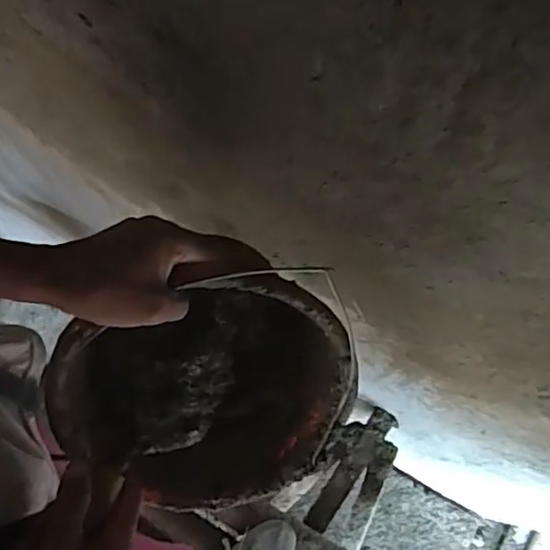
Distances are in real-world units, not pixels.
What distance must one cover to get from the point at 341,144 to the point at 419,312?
321mm

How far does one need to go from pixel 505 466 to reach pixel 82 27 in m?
1.18

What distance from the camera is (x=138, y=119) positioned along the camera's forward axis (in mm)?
668

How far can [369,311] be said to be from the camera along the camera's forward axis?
2.772ft

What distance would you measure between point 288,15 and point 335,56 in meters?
0.04

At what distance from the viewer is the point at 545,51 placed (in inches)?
11.77

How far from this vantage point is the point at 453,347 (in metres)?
0.78

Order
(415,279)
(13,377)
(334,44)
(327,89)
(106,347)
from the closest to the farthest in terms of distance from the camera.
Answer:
(334,44) → (327,89) → (106,347) → (13,377) → (415,279)

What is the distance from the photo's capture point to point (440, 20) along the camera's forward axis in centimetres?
31.7

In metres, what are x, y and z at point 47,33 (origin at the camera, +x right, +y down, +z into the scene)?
(-0.228, -0.242, 0.587)

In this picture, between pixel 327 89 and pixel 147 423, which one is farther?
pixel 147 423

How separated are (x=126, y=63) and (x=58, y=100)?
248mm

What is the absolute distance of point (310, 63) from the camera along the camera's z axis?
1.355ft

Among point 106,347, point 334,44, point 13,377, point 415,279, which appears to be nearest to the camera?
point 334,44

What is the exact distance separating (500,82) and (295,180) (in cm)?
27.7

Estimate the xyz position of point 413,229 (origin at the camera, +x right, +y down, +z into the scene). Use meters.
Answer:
(0.127, -0.042, 0.543)

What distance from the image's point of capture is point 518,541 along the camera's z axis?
8.252ft

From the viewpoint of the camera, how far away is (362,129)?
0.45 metres

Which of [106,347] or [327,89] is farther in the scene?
[106,347]

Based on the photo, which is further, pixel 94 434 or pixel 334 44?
pixel 94 434

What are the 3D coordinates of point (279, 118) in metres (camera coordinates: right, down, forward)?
(0.004, -0.132, 0.498)

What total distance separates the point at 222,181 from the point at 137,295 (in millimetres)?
318

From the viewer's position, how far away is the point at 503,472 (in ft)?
4.25
